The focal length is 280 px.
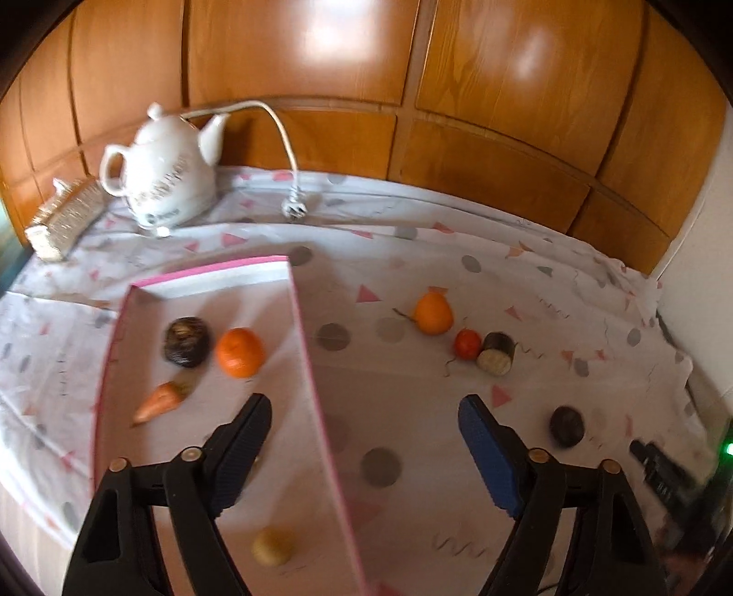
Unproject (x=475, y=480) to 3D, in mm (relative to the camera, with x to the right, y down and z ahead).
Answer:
(89, 129, 185)

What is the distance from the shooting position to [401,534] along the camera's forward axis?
154 millimetres

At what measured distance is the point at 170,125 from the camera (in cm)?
24.9

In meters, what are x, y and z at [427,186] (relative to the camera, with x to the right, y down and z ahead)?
(0.108, -0.228, 0.437)

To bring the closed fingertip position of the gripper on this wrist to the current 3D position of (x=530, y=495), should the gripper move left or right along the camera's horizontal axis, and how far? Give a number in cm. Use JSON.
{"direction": "right", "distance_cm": 4.4}

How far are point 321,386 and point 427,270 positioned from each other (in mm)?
196

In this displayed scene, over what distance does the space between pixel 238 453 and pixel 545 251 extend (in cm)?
52.9

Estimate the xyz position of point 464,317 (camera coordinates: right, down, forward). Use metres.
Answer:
(0.112, -0.002, 0.299)

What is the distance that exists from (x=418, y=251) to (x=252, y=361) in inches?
9.57

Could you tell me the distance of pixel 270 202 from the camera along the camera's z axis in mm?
393

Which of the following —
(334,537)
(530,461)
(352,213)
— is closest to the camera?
(530,461)

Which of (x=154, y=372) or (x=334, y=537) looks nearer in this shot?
(x=334, y=537)

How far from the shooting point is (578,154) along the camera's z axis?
0.326m

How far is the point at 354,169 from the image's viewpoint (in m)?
0.425

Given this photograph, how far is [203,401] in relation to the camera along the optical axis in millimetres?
193

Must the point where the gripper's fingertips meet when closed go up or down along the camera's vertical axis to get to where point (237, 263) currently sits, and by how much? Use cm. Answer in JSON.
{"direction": "up", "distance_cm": 9.1}

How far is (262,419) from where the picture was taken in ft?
0.320

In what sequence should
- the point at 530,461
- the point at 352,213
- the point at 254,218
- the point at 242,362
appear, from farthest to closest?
the point at 352,213
the point at 254,218
the point at 242,362
the point at 530,461

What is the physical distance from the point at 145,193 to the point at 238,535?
411 mm

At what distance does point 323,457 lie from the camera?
182 millimetres

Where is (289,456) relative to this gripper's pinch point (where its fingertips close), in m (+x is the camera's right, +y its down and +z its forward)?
(-0.053, 0.063, 0.049)

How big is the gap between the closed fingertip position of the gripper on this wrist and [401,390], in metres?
0.109

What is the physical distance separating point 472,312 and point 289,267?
204mm

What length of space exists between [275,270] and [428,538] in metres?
0.276

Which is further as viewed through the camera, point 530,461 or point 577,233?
point 577,233

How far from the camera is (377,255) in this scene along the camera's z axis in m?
0.334
